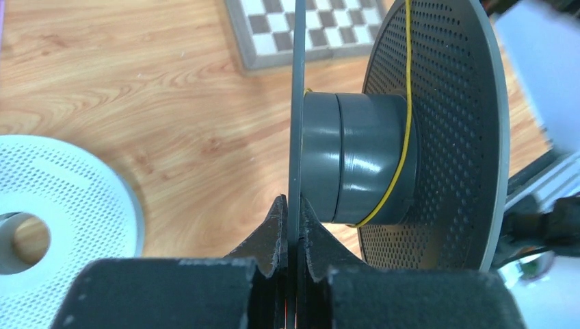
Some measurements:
The surface at (x=442, y=152) sits 12.0 centimetres from the camera.
Between the surface at (x=327, y=110) and the surface at (x=163, y=190), the one lying at greater depth is the surface at (x=163, y=190).
The distance between the lens and the surface at (x=169, y=171) is 38.0 centimetres.
The picture puts the surface at (x=23, y=90) at a depth of 33.9 centimetres.
